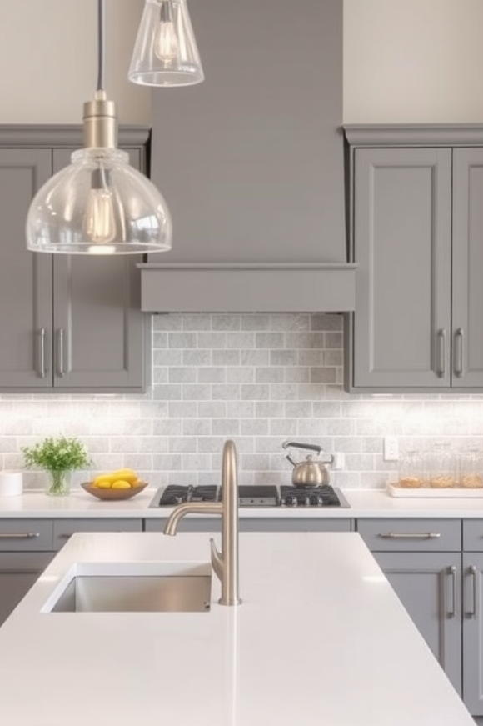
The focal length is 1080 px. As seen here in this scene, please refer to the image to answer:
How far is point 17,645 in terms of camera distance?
2238 millimetres

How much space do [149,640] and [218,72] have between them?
9.60 ft

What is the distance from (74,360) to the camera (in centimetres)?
457

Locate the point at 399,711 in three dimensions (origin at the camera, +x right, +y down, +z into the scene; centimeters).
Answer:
(27, 59, 184)

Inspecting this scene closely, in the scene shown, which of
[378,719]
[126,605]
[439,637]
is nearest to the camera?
[378,719]

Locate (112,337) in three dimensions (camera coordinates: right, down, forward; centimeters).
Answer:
(-54, -11, 457)

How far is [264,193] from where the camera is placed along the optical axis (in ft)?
15.0

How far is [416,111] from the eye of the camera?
4875mm

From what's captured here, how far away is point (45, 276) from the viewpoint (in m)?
4.55

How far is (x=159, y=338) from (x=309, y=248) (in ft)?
2.75

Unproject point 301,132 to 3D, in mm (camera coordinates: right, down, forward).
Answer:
(254, -972, 4574)

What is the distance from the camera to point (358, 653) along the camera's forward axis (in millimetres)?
2210

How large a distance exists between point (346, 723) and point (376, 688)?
210 millimetres

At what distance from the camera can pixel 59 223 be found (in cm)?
195

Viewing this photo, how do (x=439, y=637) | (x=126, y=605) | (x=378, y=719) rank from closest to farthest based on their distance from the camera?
(x=378, y=719) < (x=126, y=605) < (x=439, y=637)

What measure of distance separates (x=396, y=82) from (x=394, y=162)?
0.54 meters

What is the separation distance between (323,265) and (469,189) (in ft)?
2.33

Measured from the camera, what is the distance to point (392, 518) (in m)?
4.32

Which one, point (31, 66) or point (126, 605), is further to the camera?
point (31, 66)

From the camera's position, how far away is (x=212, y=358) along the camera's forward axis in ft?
16.2

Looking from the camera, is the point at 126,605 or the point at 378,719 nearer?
the point at 378,719

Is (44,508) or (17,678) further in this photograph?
(44,508)

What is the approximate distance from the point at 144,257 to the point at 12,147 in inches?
28.1
